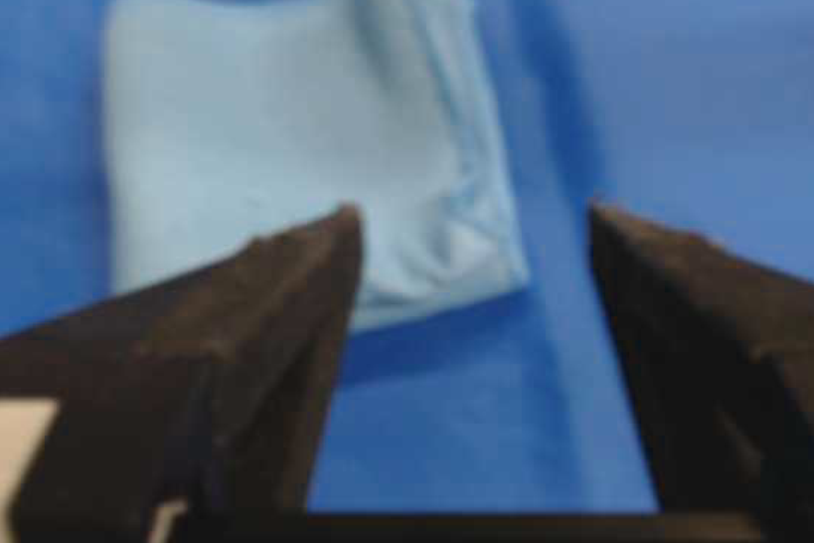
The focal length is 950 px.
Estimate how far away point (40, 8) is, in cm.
40.8
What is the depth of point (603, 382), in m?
0.31
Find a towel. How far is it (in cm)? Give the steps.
Location: (301, 136)
Edges: (109, 184), (498, 120)
Apparent size = sqrt((498 - 109)^2 + (184 - 120)^2) = 394 px
True size ≈ 14.0 cm
Distance from the camera = focal length * true size / apparent size = 950 * 14.0 / 394 = 33.8 cm
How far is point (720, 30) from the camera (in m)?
0.37
